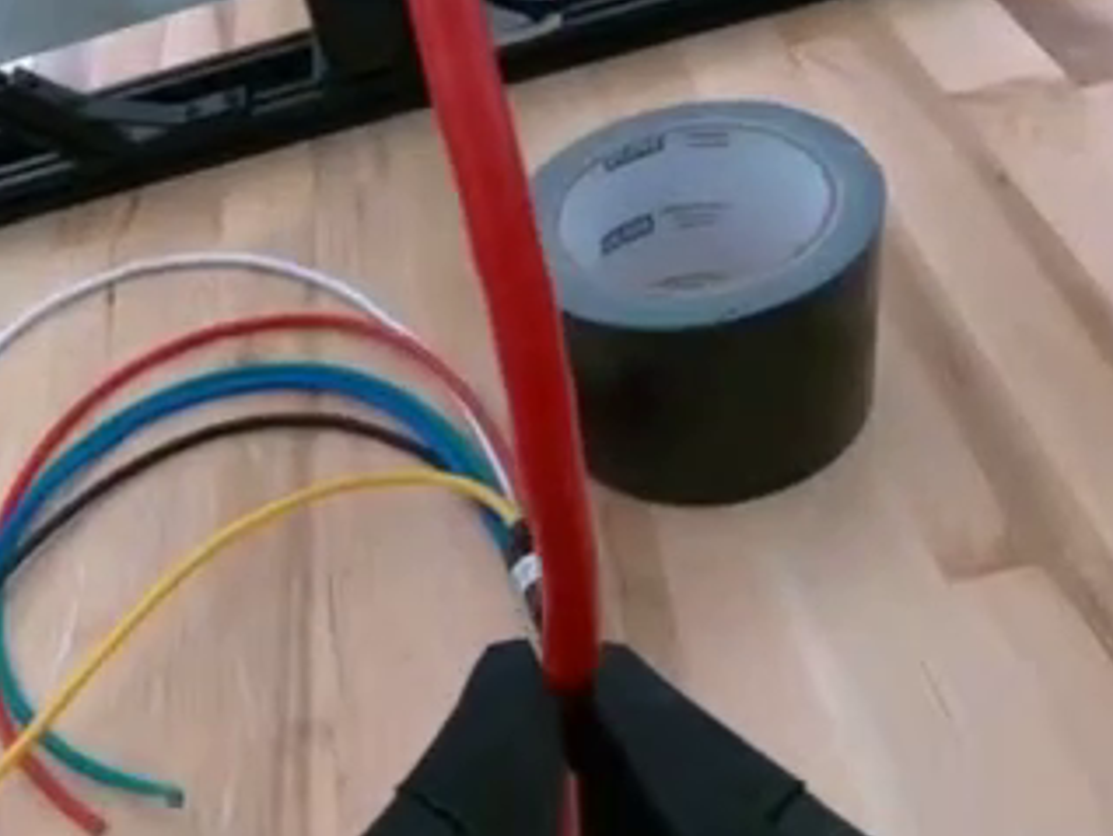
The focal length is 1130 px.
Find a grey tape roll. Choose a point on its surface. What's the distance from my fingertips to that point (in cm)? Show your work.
Where the fingertips would meet: at (564, 696), depth: about 10.9 cm
Grey tape roll: at (712, 204), depth: about 35.4 cm
Forward = object depth - fingertip depth = 35.4 - 10.9 = 24.5 cm
Right of the fingertips: about 7.0 cm
Down from the fingertips: about -11.2 cm
Distance = sqrt(forward^2 + right^2 + down^2) = sqrt(24.5^2 + 7.0^2 + (-11.2)^2) = 27.8 cm
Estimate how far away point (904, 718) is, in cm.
28.7
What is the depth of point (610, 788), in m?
0.085
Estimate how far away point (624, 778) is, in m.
0.081
